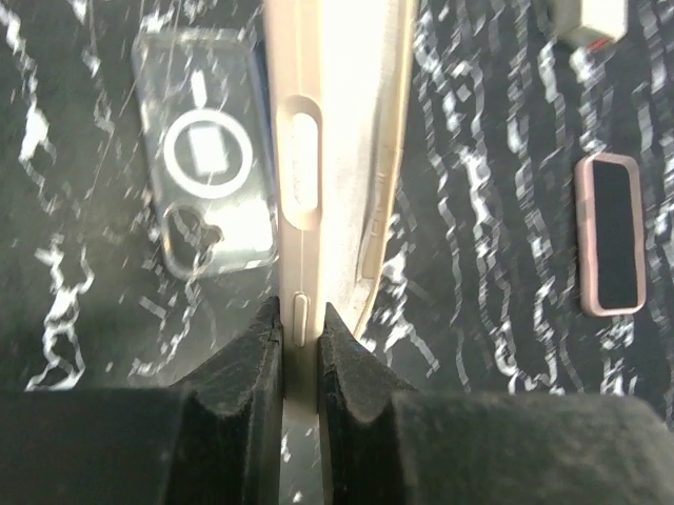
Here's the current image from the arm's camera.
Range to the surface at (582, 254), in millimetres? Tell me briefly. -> The z-distance from the camera to the surface at (582, 254) is 438 mm.
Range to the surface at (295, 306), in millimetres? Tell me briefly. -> The z-distance from the camera to the surface at (295, 306) is 103 mm.
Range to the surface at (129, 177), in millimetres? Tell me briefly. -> The z-distance from the camera to the surface at (129, 177) is 262 mm.
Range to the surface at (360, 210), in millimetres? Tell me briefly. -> The z-distance from the camera to the surface at (360, 210) is 140 mm.
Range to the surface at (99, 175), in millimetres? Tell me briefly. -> The z-distance from the camera to the surface at (99, 175) is 255 mm.
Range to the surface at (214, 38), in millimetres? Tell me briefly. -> The z-distance from the camera to the surface at (214, 38) is 292 mm.
